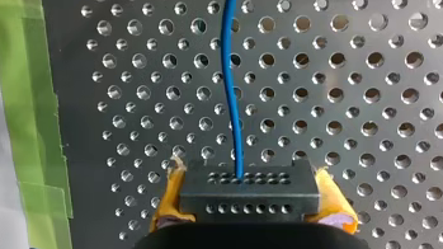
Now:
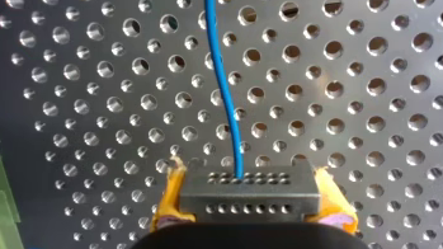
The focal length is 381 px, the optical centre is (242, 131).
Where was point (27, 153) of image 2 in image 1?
[91, 157]
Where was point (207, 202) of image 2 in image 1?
moved
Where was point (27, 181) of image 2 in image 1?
[86, 181]
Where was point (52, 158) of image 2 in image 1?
[113, 163]
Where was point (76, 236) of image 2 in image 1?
[122, 235]
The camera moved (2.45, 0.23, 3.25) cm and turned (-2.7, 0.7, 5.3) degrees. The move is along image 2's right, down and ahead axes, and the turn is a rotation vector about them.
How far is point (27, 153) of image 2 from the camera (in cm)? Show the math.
Same point in image 1: (91, 157)
Lens distortion: small
With the camera's turn undone = (91, 157) rotated by (2.7, -0.7, -5.3) degrees = (88, 153)
Disparity in x = 88 − 27 = 61 px
Pixels from centre = 88 − 242 = -154 px
Depth = (focal length × move right − pixels from centre × move ahead) / disparity = (381 × 2.45 − (-154) × 3.25) / 61 = (933.45 − (-500.5)) / 61 = 1433.95 / 61 = 23.5 cm
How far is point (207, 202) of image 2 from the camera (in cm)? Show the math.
Same point in image 1: it moved, so can't triangulate
Estimated depth ≈ 11.0 cm
